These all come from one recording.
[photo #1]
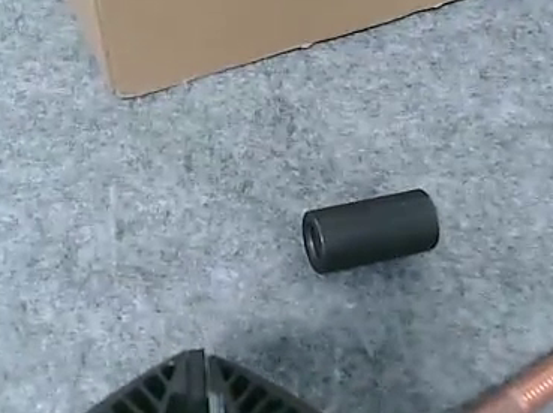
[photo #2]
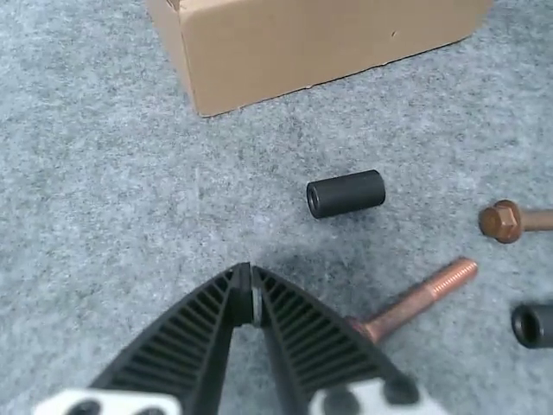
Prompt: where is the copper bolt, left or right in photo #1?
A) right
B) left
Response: A

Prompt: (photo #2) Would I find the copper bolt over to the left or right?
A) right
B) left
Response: A

